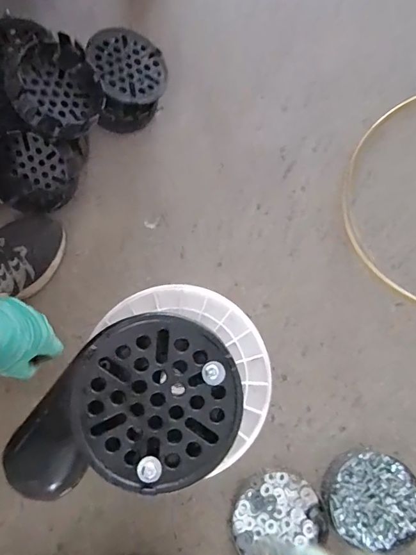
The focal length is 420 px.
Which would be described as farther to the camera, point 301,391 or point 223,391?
point 301,391

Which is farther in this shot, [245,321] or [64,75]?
[64,75]

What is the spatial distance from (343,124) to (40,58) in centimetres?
49.6

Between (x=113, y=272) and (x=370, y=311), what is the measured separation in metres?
0.414

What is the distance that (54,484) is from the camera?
366 millimetres

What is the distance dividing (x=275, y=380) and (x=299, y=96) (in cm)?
49.3

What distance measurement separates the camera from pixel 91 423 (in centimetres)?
33.0

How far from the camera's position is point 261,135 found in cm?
73.4

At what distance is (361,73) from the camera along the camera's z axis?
714 mm

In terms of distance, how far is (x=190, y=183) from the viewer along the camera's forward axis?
27.57 inches

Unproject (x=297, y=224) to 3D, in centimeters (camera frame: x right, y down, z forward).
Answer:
(15.1, -8.9, 69.9)

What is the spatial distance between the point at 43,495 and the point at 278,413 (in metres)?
0.366

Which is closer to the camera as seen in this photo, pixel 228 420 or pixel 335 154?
pixel 228 420

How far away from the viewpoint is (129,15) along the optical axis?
0.802 meters

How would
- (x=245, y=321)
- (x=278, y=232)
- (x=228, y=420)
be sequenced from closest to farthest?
(x=228, y=420) < (x=245, y=321) < (x=278, y=232)

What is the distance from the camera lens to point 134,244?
2.237 ft

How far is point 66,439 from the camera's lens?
367mm

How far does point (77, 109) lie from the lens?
25.28 inches

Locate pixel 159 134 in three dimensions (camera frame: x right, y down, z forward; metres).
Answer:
(-0.084, -0.245, 0.717)

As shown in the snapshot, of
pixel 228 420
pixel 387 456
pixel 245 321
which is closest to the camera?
pixel 228 420

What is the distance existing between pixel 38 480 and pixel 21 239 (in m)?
0.386

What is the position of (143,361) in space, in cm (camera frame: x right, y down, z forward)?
(-5.3, 6.9, 34.3)

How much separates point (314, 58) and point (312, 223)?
0.298 meters
